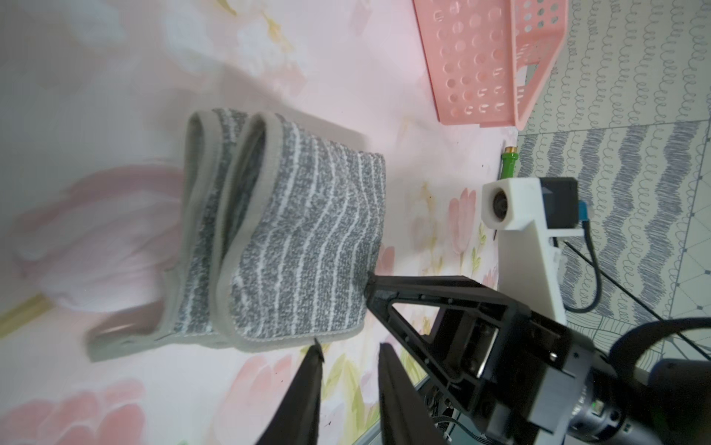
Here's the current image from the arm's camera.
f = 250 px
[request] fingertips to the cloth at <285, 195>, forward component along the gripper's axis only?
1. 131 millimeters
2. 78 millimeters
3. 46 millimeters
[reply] 3
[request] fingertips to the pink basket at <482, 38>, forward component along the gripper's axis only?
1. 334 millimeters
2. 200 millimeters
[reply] 2
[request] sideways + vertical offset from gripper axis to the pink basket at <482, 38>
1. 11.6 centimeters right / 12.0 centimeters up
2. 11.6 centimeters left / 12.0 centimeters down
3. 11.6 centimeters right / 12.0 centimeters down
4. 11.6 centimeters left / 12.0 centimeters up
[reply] 1
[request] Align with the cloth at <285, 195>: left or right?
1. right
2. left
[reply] 2
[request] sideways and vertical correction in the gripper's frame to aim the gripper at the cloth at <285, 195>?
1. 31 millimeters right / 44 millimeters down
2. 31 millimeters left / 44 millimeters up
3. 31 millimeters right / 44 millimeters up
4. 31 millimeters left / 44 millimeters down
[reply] 2
